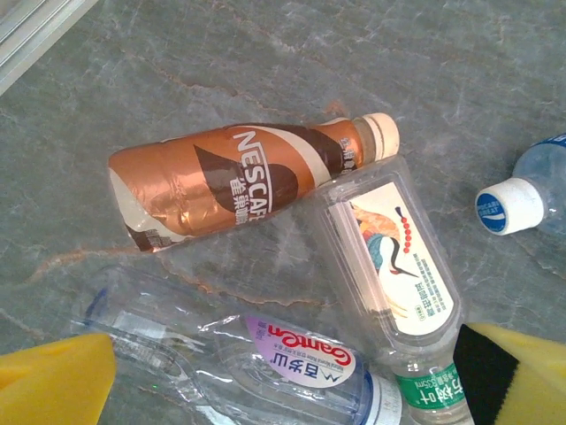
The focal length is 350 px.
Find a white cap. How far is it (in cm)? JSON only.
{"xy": [509, 207], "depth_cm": 19.6}
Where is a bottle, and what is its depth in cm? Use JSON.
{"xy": [209, 181], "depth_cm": 16.9}
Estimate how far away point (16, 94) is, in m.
0.228
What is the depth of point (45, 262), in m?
0.220
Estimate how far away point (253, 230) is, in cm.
23.0
